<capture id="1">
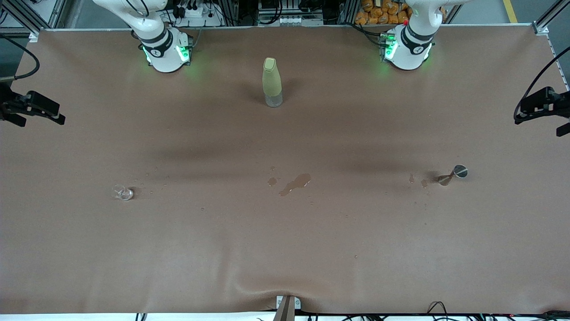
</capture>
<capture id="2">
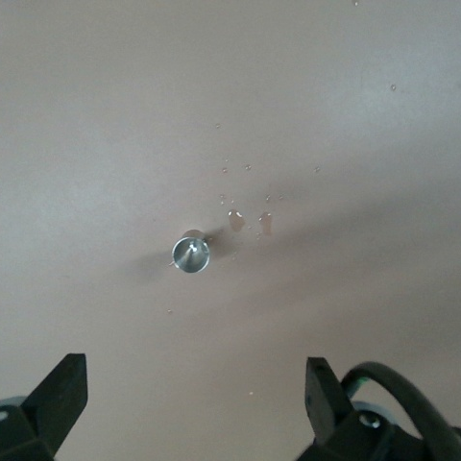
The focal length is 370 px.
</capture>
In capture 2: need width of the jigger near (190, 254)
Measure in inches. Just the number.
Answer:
2.0
